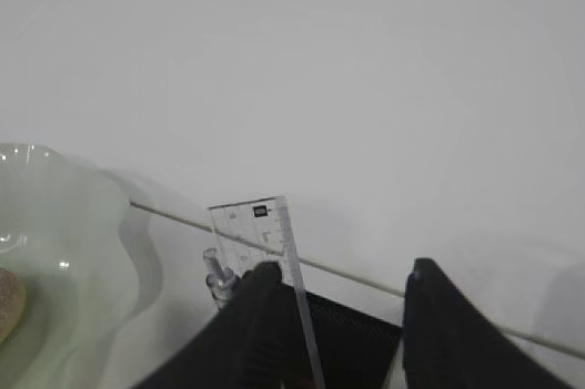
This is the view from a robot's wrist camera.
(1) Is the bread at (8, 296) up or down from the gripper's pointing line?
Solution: Down
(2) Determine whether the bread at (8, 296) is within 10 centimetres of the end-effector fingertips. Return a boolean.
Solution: False
